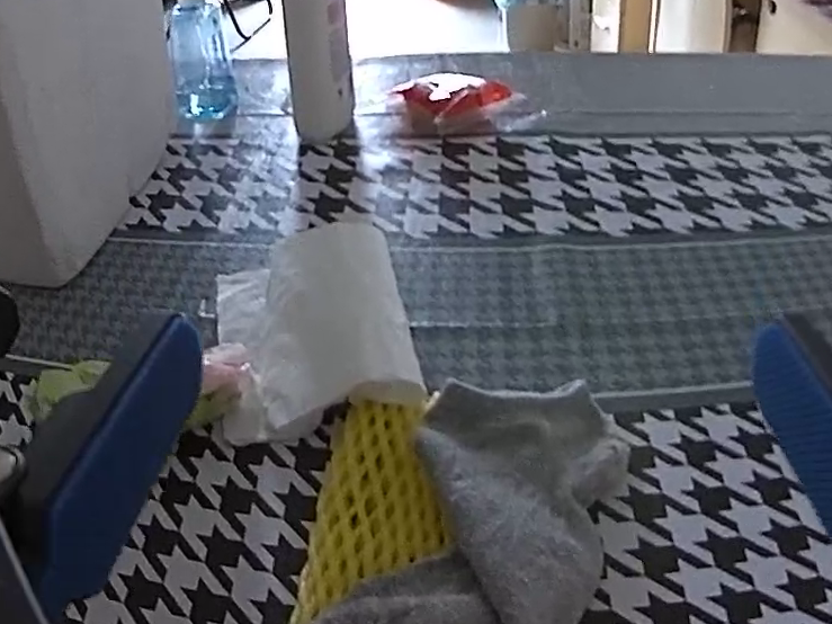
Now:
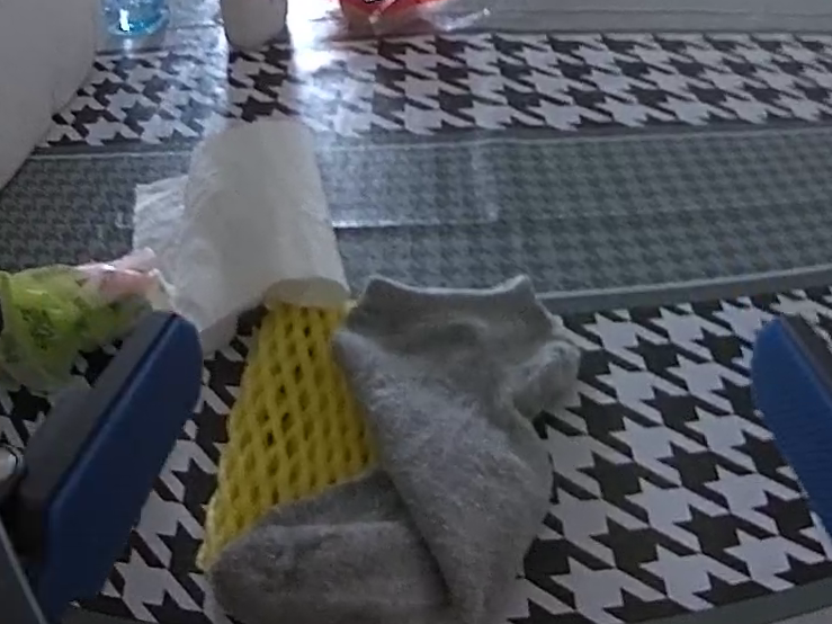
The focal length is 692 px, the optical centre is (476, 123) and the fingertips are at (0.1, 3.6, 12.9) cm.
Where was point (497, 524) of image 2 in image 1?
[556, 597]
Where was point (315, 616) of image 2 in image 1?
out of view
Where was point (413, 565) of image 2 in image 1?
out of view
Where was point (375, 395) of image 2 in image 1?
[454, 487]
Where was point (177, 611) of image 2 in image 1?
out of view
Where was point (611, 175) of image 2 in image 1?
[660, 281]
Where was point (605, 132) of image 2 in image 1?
[654, 238]
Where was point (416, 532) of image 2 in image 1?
[488, 603]
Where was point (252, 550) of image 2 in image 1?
[351, 618]
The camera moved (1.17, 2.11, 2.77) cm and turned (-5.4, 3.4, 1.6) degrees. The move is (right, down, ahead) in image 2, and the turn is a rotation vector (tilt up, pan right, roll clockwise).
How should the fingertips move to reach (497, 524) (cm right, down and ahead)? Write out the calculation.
Same point in image 1: (556, 597)
Lens distortion: too large to triangulate
Depth by eye ≈ 15.3 cm
Right of the camera ≈ 0.5 cm
Down from the camera ≈ 10.1 cm
From the fingertips = (right, down, depth) − fingertips = (0.5, 10.1, 15.3) − (0.1, 3.6, 12.9) = (0.4, 6.5, 2.4) cm
If I closed now, would that point be between the fingertips? no
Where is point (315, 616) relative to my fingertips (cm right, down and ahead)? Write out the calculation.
Same point in image 1: out of view, so can't triangulate
Depth by eye ≈ 12.3 cm
Right of the camera ≈ -3.6 cm
Down from the camera ≈ 11.1 cm
From the fingertips = (right, down, depth) − fingertips = (-3.6, 11.1, 12.3) − (0.1, 3.6, 12.9) = (-3.7, 7.5, -0.6) cm
If I closed now, would that point be between the fingertips? no
